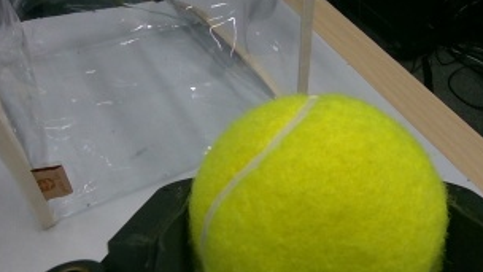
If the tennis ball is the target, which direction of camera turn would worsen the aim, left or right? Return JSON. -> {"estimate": "left"}
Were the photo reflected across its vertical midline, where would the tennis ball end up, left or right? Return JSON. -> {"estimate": "left"}
